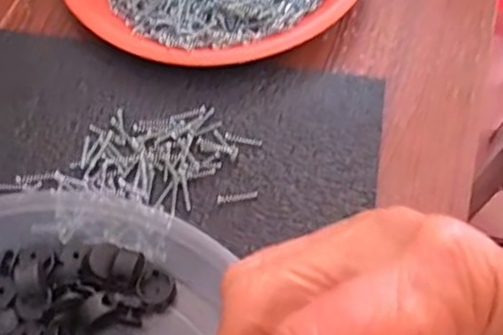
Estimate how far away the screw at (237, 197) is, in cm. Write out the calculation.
Edges: (215, 200), (258, 195)
Physical size ≈ 2.1 cm
Size in the image = sqrt((258 - 215)^2 + (200 - 195)^2) = 43 px
Focal length ≈ 600 px
Distance from the camera = focal length * physical size / size in the image = 600 * 2.1 / 43 = 29.3 cm
